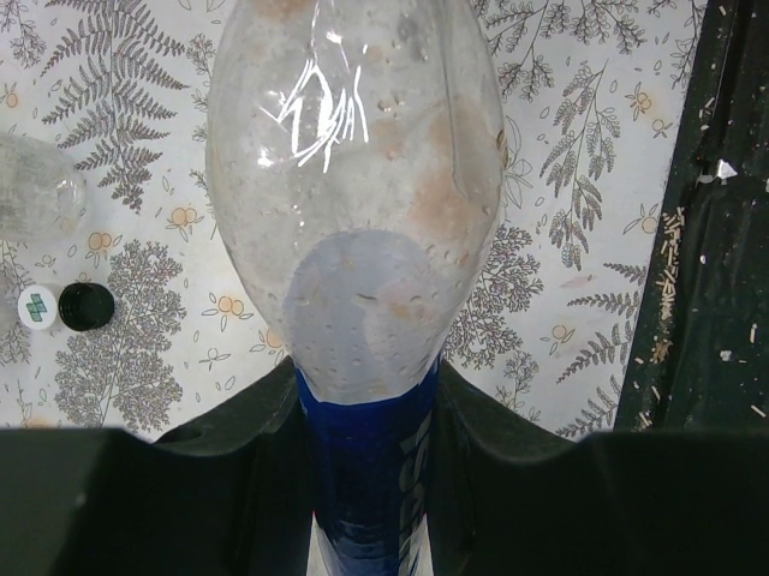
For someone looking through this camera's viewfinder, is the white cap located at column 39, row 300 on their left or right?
left

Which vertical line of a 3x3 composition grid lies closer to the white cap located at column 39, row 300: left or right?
left

